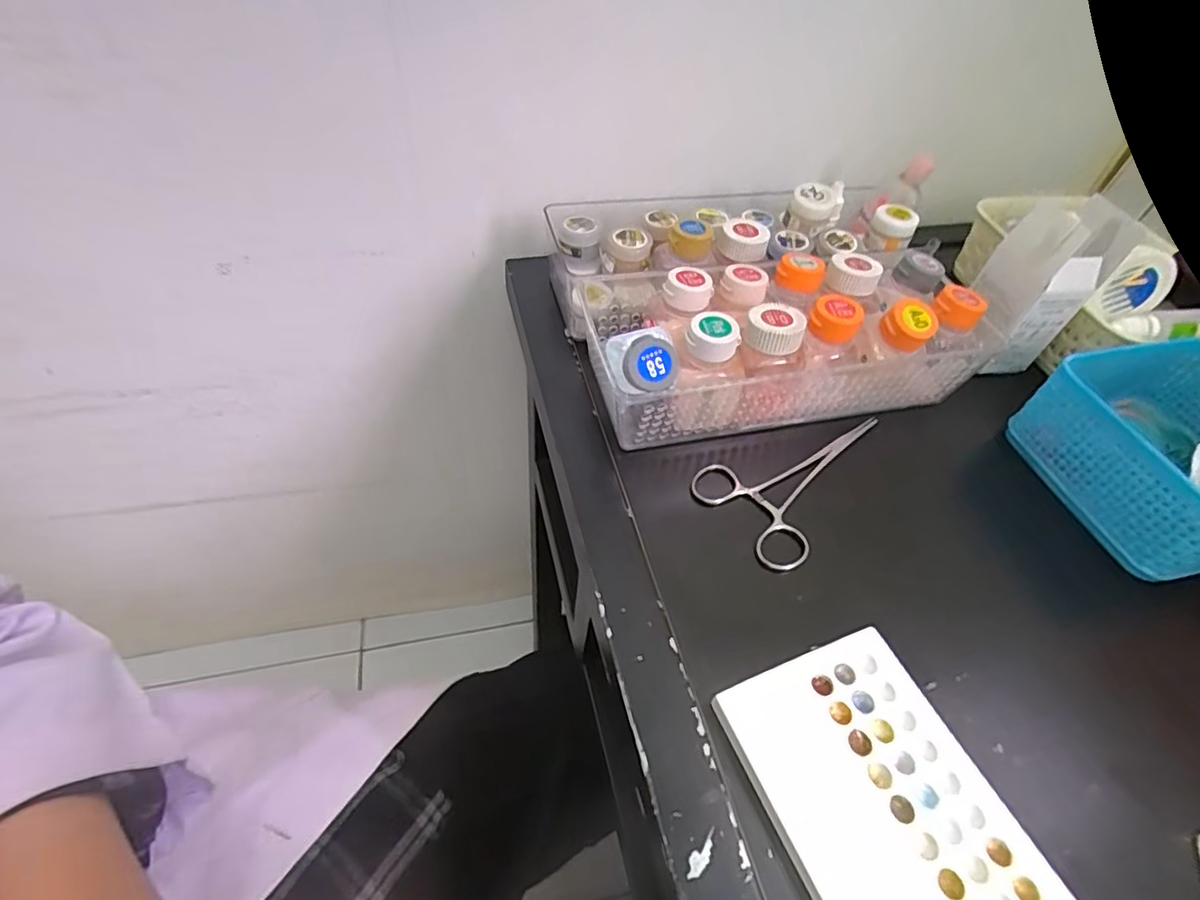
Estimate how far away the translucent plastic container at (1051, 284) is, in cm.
41.4
